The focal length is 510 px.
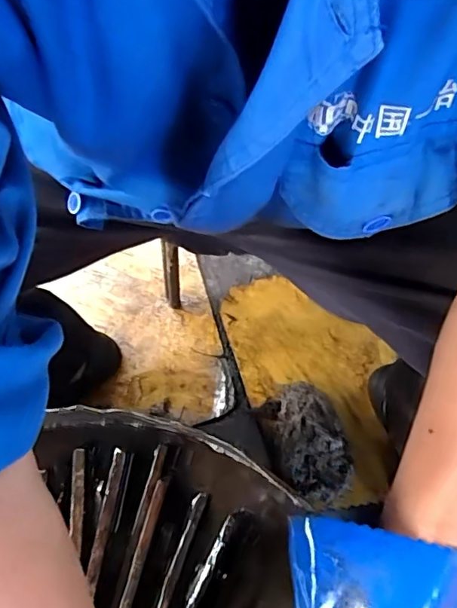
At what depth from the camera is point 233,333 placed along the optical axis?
91.5cm

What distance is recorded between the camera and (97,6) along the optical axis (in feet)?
0.742

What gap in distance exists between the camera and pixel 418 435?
0.308m

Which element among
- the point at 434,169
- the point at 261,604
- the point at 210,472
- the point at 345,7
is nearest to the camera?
the point at 345,7

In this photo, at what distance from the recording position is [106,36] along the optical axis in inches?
9.41

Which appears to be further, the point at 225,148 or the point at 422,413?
the point at 422,413

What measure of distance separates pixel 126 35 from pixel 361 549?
281 mm

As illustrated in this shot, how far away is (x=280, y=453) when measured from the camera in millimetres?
786

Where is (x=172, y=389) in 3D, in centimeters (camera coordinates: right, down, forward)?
(-9.6, 14.9, 89.3)

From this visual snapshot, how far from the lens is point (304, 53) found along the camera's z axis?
0.192 metres

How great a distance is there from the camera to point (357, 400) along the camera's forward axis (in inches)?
33.65

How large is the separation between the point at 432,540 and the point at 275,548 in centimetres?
19.7

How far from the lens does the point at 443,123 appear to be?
11.18 inches

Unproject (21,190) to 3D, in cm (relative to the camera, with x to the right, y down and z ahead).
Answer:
(-9.4, -5.2, 24.3)

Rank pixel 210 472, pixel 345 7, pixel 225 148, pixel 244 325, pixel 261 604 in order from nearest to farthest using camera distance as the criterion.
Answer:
pixel 345 7
pixel 225 148
pixel 261 604
pixel 210 472
pixel 244 325

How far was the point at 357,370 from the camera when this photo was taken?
34.66 inches

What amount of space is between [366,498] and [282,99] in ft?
2.322

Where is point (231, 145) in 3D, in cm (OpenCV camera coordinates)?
(0.1, -6.9, 22.8)

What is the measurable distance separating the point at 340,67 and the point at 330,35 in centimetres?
1.4

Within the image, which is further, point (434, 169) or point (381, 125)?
point (434, 169)

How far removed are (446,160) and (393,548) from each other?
21.9cm

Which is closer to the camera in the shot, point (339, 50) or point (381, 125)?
point (339, 50)

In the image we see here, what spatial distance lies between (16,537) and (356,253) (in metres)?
0.331
